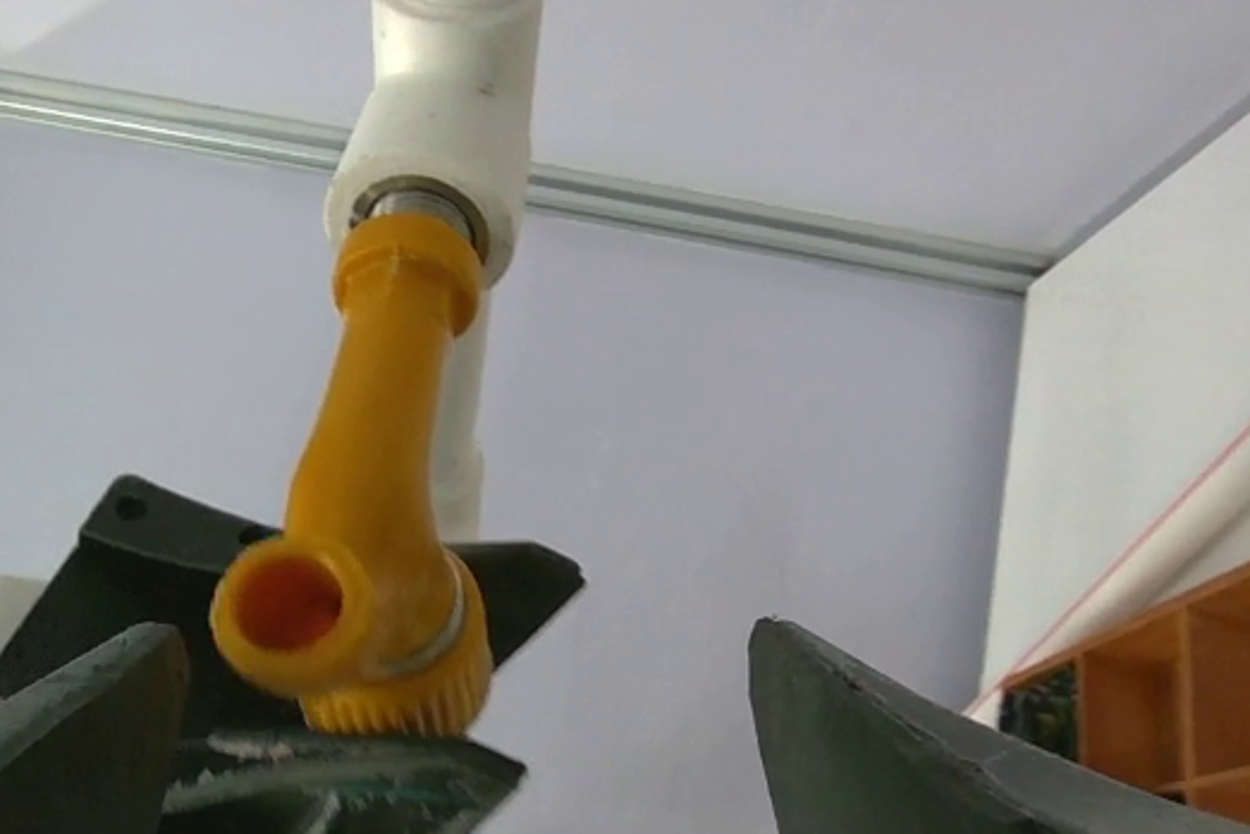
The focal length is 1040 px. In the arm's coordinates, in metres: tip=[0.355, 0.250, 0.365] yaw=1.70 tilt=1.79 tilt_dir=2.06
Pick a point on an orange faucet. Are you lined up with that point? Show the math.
Orange faucet: pixel (347, 605)
Where the gripper would land if lowered straight down: right of the image
Gap right in the image ≈ -0.002 m
Gap up in the image ≈ -0.017 m
Image right, in the arm's axes = (cos(yaw), sin(yaw)) = (cos(1.70), sin(1.70)) = (-0.129, 0.992)
Image up, in the arm's axes = (-sin(yaw), cos(yaw)) = (-0.992, -0.129)
Move = gap right · image right + gap up · image up = -0.002 · (-0.129, 0.992) + (-0.017) · (-0.992, -0.129) = (0.017, 0.000) m
New position = tip + move = (0.355, 0.250) + (0.017, 0.000) = (0.372, 0.250) m
Distance to move = √(0.017² + 0.000²) = 0.017 m
Lined up (within 0.02 m)? 0.017 < 0.02, so yes
